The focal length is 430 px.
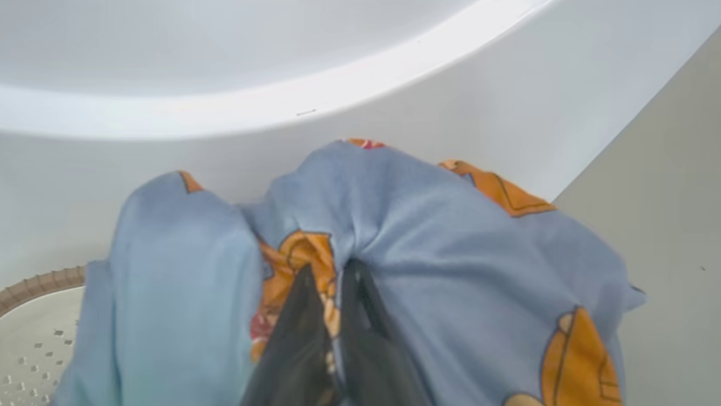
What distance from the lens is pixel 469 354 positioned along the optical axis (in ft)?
0.280

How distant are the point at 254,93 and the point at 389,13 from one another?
0.075 m

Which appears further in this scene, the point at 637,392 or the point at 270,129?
the point at 637,392

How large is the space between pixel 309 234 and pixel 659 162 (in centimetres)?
68.8

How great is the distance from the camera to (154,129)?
0.201 metres

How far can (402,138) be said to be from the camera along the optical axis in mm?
246

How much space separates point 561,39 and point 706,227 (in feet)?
1.684

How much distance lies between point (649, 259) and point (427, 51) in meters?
0.456

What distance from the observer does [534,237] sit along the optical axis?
0.098m

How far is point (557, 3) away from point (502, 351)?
16.8cm

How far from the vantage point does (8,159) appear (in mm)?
188

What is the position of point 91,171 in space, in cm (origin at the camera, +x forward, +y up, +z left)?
(20.8, 1.5, 13.4)

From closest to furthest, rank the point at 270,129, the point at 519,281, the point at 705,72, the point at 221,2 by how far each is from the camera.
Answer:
1. the point at 519,281
2. the point at 221,2
3. the point at 270,129
4. the point at 705,72

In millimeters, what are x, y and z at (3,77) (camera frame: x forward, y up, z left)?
(170, 53, 150)

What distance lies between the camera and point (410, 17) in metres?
0.196

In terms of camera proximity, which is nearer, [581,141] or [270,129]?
[270,129]

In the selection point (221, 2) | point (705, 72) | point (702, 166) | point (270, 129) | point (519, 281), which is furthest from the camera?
point (705, 72)

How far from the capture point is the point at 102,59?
6.99 inches

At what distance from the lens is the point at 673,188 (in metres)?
0.594

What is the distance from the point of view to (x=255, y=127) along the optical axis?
0.696 ft

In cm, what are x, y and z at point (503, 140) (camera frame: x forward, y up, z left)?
(27.2, 3.9, -8.9)

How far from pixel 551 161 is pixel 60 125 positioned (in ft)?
0.976

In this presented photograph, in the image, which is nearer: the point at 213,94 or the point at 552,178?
the point at 213,94
